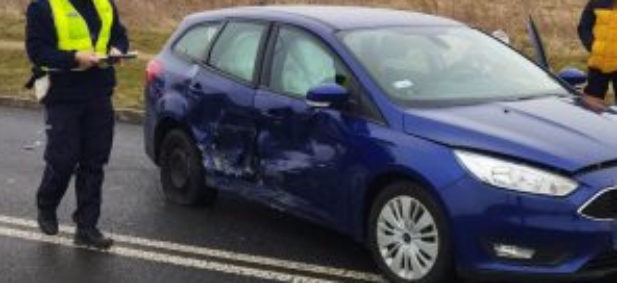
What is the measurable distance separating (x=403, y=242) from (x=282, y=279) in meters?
0.77

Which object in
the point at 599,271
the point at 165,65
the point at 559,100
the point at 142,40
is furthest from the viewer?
the point at 142,40

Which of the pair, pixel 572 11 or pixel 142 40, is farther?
pixel 572 11

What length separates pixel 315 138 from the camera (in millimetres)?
6246

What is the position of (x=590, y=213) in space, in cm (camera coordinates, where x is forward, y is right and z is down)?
(509, 137, 35)

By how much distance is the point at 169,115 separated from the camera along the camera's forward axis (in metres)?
7.75

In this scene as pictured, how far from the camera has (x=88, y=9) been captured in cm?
670

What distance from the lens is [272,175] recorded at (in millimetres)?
6646

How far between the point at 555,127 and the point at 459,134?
54 centimetres

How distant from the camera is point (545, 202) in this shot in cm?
510

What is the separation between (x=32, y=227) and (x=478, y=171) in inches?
136

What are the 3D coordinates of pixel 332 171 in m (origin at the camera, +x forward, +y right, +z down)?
(6.08, 0.14, 0.17)

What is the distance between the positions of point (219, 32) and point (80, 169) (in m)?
1.42

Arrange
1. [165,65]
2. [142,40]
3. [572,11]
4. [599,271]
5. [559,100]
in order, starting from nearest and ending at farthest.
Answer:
[599,271]
[559,100]
[165,65]
[142,40]
[572,11]

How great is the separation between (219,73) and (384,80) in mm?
1621

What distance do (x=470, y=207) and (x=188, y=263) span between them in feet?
6.34

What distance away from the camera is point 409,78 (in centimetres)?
617

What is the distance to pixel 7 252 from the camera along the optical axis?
22.0 feet

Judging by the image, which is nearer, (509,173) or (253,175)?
(509,173)

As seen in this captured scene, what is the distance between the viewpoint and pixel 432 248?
5513 mm

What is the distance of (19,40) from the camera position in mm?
20993

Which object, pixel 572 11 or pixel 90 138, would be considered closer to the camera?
pixel 90 138

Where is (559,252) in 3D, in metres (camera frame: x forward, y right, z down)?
(5.14, 1.23, 0.55)
